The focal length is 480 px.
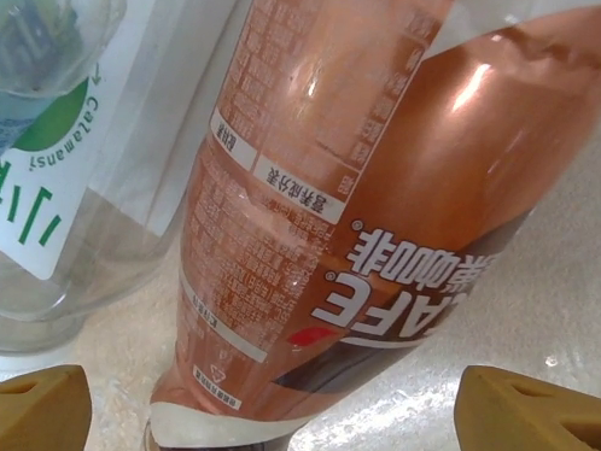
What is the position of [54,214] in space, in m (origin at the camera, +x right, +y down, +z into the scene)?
(-0.051, -0.002, 0.096)

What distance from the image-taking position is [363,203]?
63 millimetres

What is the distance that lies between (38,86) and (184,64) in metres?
0.027

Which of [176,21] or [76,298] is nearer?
[176,21]

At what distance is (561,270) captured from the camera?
11.5cm

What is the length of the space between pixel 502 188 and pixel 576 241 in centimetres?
6.2

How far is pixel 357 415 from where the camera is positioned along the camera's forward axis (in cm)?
13.5

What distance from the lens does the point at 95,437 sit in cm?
16.2

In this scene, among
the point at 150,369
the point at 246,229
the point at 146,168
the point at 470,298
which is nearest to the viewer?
the point at 246,229

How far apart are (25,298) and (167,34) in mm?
65

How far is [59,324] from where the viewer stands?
12.6 cm

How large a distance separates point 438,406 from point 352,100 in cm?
9.8

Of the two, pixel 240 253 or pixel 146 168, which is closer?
pixel 240 253

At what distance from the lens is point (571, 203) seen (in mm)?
111

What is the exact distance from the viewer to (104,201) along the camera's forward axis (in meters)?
0.096

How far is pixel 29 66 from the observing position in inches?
2.75

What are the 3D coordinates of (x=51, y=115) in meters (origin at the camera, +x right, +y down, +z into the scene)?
(-0.050, -0.022, 0.092)

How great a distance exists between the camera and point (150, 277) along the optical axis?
0.141 m

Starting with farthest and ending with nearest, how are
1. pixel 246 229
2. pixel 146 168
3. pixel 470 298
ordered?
pixel 470 298
pixel 146 168
pixel 246 229

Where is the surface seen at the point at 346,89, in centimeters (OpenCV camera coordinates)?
(0.6, -1.7, 5.9)

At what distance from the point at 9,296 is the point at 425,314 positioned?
0.089 meters

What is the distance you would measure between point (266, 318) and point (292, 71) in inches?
1.48

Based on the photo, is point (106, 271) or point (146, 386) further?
point (146, 386)
